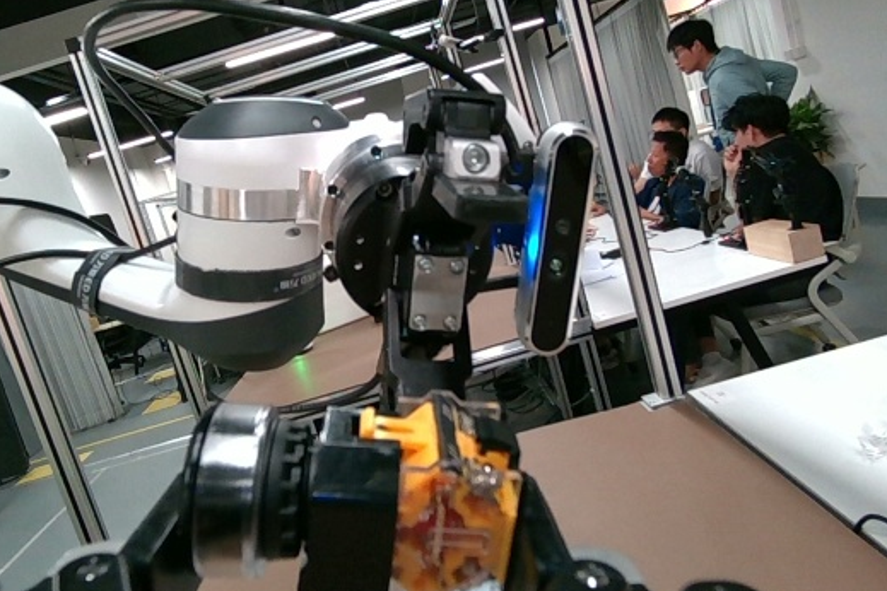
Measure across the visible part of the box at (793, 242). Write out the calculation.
Real span ≈ 24.9 cm
Endpoints: (744, 235), (822, 246)
Span in the image = sqrt((822 - 744)^2 + (246 - 235)^2) = 79 px
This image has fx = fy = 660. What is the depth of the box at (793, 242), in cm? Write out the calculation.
Distance from the camera = focal length * real span / span in the image = 660 * 24.9 / 79 = 208.0 cm
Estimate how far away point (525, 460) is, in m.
1.189
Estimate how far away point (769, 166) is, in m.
2.064
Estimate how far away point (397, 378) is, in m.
0.339
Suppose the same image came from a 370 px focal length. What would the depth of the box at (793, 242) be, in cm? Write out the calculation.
Distance from the camera = focal length * real span / span in the image = 370 * 24.9 / 79 = 116.6 cm
